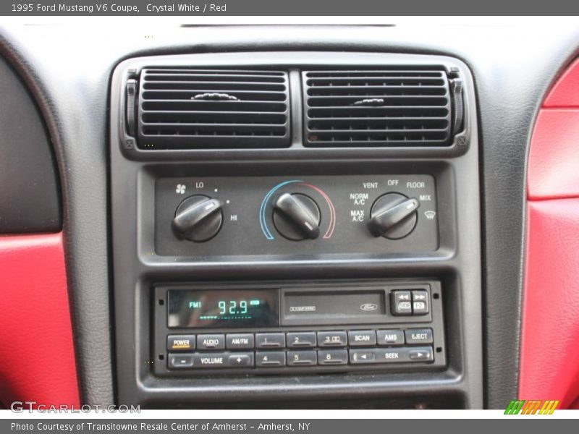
Input: What size is the climate control panel @ (296, 215) along its longest edge?
A) 41 cm
B) 19 cm
C) 28 cm
D) 61 cm
Output: B
Input: Can you tell me whether the air vent @ (212, 108) or the car radio is the bigger object?
A) the air vent
B) the car radio
Output: B
Input: Length of the radio display screen?
A) 4 cm
B) 7 cm
Output: B
Input: how far apart the climate control panel @ (296, 215) and the radio display screen @ (224, 308)
A) 14 cm
B) 45 cm
C) 8 cm
D) 25 cm
Output: C
